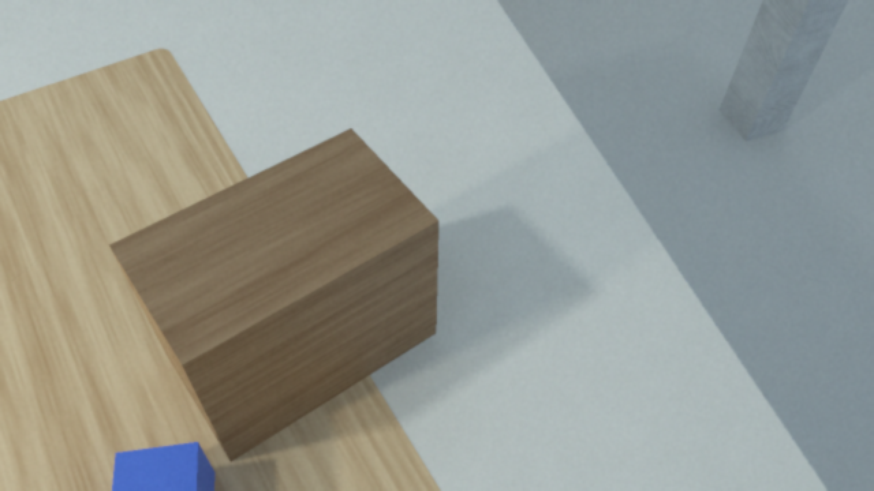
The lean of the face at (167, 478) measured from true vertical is 90°.
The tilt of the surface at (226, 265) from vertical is 90°.
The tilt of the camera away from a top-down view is 37°.
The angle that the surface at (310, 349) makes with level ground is 90°.
